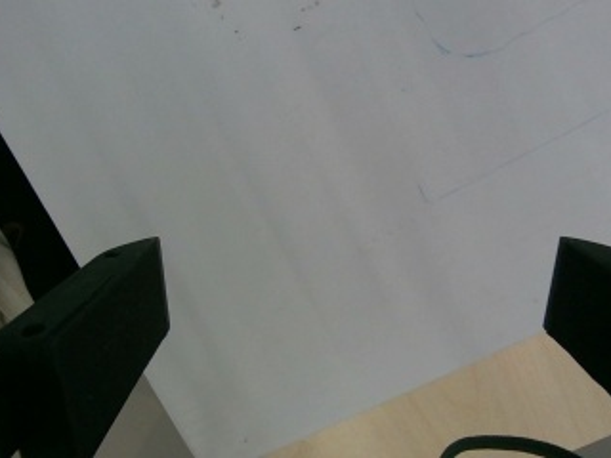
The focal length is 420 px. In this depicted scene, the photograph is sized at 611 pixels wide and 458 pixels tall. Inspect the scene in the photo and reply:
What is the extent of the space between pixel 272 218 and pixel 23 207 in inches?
15.94

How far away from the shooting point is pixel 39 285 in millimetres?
556

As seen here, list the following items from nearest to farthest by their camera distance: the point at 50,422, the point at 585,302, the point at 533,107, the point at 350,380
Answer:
1. the point at 50,422
2. the point at 585,302
3. the point at 533,107
4. the point at 350,380

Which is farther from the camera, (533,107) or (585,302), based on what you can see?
(533,107)

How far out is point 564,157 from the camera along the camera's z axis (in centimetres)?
31.2

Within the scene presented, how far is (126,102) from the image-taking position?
32.7 cm

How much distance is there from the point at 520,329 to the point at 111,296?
339mm

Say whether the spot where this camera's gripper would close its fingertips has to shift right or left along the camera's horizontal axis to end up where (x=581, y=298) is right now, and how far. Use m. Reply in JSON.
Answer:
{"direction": "right", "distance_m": 0.046}

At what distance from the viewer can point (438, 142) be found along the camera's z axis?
0.316m

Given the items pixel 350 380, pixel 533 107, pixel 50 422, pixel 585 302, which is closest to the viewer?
pixel 50 422

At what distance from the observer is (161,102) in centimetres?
32.5

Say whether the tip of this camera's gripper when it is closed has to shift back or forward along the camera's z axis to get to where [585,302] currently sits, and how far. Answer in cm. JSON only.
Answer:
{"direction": "back", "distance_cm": 2.8}

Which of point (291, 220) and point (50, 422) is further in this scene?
point (291, 220)

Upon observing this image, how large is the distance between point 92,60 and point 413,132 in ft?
0.835

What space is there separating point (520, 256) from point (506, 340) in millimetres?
70

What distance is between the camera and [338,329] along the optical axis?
1.112ft

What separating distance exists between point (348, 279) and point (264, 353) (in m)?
0.094

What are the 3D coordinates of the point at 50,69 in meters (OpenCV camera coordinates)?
(-0.199, -0.125, 0.327)

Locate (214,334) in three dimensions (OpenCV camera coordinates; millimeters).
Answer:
(-75, 88, 346)

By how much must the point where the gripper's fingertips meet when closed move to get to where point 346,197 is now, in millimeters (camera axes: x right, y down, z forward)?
(21, -31, 214)

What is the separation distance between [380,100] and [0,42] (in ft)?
0.979

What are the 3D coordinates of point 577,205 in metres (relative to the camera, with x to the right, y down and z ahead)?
(0.212, -0.019, 0.316)

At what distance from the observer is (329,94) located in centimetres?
31.7

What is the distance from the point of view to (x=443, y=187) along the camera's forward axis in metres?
0.320

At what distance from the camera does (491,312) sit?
1.083 feet

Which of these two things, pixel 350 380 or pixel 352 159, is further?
pixel 350 380

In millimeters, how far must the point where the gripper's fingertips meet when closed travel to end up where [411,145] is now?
228
